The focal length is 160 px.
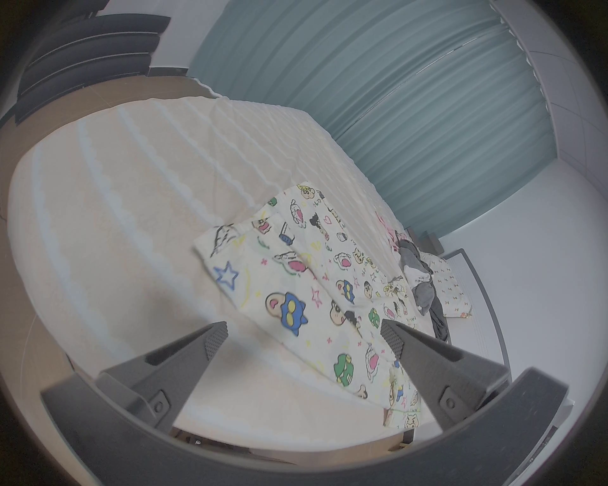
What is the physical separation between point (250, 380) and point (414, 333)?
14.8 cm

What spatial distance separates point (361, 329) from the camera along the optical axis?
23.6 centimetres

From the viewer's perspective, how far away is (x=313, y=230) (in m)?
0.316

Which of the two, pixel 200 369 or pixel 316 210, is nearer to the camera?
pixel 200 369

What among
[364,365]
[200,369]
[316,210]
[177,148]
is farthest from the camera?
[316,210]

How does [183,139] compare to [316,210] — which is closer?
[183,139]

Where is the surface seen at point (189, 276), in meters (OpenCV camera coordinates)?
(-0.108, 0.032, 0.136)

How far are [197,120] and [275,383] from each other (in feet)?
1.434

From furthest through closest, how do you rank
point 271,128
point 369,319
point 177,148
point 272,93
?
1. point 272,93
2. point 271,128
3. point 369,319
4. point 177,148

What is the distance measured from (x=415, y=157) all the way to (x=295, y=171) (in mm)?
1457

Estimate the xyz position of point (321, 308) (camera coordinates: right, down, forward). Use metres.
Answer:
(0.024, 0.087, 0.210)

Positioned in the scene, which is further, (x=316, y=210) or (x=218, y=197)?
(x=316, y=210)

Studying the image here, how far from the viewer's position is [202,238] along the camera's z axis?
0.461 ft

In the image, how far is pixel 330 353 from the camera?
7.42 inches

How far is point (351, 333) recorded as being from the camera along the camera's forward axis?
223mm

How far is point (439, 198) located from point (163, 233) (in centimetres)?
206.9

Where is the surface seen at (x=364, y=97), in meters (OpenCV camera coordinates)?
(0.494, -1.171, 1.001)

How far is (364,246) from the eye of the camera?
0.470 meters

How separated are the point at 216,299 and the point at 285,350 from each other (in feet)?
0.305

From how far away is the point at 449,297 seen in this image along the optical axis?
103.4cm

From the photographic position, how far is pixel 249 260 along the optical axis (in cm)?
17.0

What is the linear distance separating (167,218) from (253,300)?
0.420ft

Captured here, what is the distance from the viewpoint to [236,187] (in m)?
0.234
